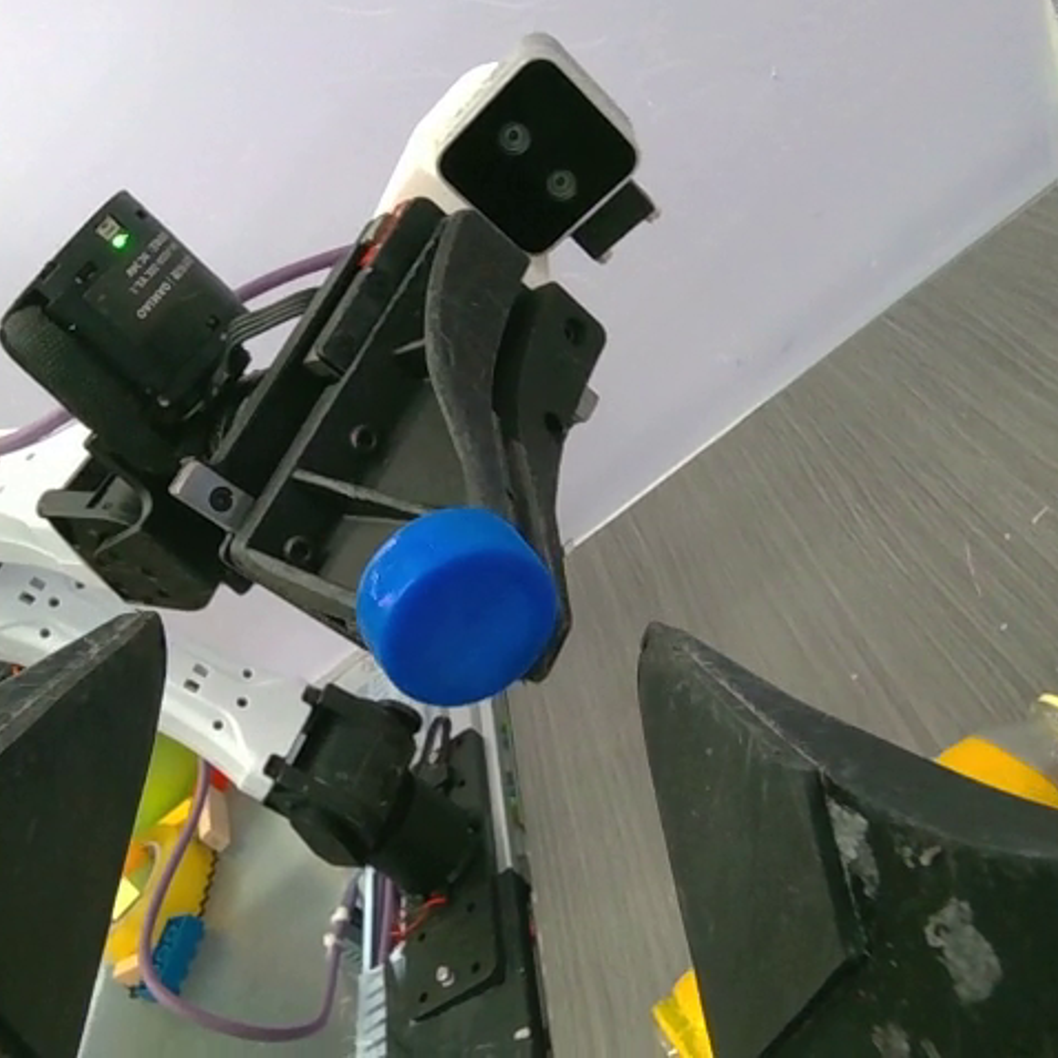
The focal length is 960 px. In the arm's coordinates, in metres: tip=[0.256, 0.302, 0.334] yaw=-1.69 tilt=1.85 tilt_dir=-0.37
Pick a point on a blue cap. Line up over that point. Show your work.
Blue cap: at (459, 598)
Going straight down, the gripper lands at: (395, 637)
Gap right in the image ≈ 0.014 m
Gap up in the image ≈ -0.004 m
Image right, in the arm's axes = (cos(yaw), sin(yaw)) = (cos(-1.69), sin(-1.69)) = (-0.119, -0.993)
Image up, in the arm's axes = (-sin(yaw), cos(yaw)) = (0.993, -0.119)
Move = gap right · image right + gap up · image up = 0.014 · (-0.119, -0.993) + (-0.004) · (0.993, -0.119) = (-0.006, -0.013) m
Goal = tip + move = (0.256, 0.302) + (-0.006, -0.013) = (0.250, 0.289) m
Distance to move = √((-0.006)² + (-0.013)²) = 0.014 m
Lined up already (within 0.02 m)? 0.014 < 0.02, so yes
